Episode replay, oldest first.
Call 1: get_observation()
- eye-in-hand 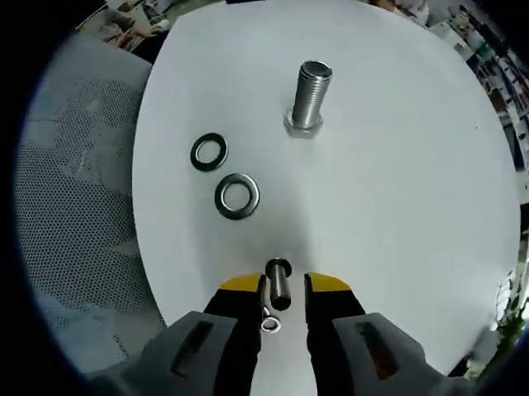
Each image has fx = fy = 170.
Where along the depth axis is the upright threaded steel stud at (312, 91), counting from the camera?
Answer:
9.4 cm.
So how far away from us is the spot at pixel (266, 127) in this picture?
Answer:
14.6 cm.
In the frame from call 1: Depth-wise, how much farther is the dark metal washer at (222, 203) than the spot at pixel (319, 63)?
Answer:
5.4 cm.
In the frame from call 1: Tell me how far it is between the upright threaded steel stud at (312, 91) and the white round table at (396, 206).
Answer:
12.8 cm.
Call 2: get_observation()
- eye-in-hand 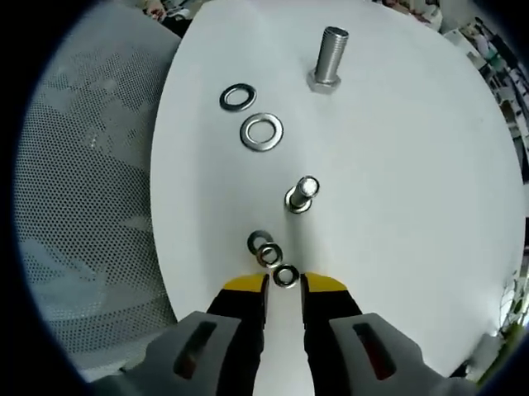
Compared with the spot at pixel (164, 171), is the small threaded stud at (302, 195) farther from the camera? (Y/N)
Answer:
N.
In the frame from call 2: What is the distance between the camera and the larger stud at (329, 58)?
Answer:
10.5 cm.
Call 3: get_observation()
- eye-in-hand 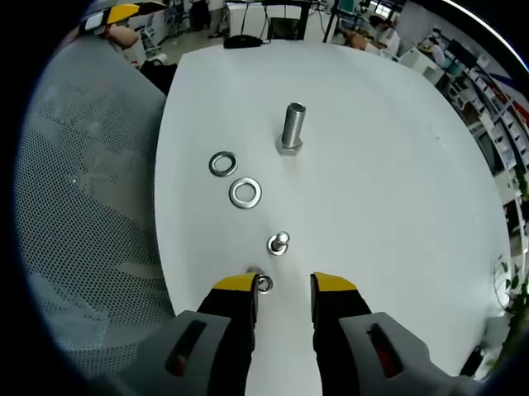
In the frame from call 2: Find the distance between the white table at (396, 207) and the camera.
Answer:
13.1 cm.
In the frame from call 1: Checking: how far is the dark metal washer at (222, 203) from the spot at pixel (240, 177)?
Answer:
2.6 cm.
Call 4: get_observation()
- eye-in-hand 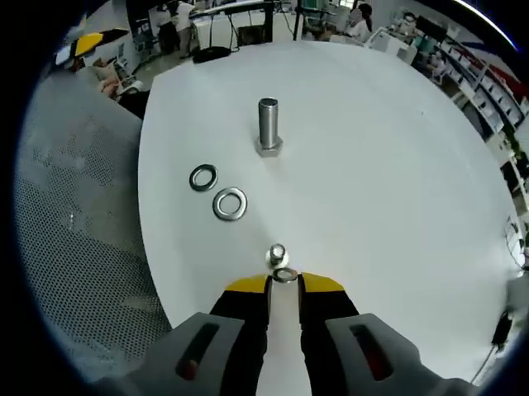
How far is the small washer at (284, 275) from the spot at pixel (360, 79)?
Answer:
44.9 cm.
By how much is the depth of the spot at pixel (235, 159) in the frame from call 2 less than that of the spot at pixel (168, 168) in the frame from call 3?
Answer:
5.8 cm.
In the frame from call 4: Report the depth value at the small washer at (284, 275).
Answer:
12.7 cm.
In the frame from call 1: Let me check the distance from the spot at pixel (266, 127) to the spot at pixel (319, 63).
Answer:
7.7 cm.
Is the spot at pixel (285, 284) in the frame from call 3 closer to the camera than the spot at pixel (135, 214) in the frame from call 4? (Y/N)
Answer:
Y.
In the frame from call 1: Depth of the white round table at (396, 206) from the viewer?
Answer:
14.0 cm.
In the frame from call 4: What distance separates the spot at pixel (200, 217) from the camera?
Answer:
17.0 cm.
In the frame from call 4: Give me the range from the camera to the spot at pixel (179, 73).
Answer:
33.4 cm.
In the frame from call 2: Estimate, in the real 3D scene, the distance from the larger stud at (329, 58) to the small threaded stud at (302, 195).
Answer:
12.1 cm.
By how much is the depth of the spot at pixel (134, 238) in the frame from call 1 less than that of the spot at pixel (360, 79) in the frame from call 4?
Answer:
17.9 cm.
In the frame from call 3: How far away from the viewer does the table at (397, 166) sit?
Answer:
23.3 cm.
